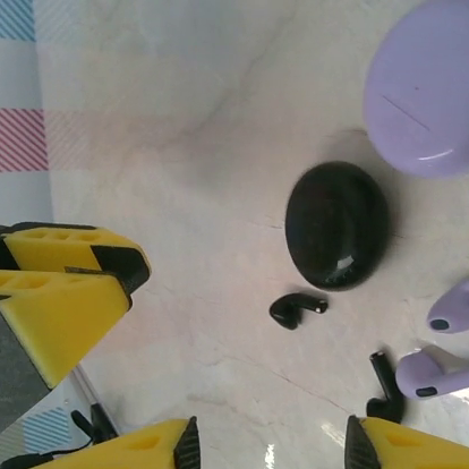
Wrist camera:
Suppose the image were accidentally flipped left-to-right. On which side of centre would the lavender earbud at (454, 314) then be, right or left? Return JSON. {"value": "left"}
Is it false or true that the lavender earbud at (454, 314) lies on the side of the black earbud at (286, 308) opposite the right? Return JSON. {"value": "false"}
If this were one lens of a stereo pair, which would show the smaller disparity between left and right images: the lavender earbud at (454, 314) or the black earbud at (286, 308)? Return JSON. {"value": "the black earbud"}
